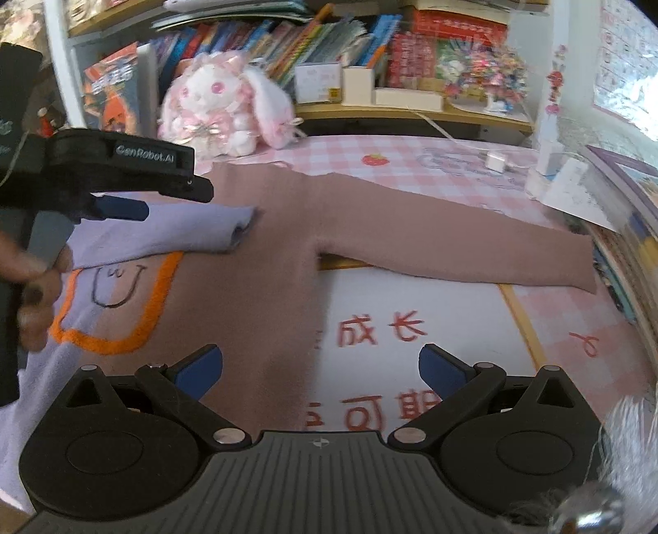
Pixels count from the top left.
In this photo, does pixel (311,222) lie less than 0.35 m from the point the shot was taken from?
yes

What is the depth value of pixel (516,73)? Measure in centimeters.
40.4

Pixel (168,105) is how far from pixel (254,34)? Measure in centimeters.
20.2

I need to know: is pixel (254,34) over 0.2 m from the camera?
yes

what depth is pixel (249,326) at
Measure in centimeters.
20.7

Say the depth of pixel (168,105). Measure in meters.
0.413

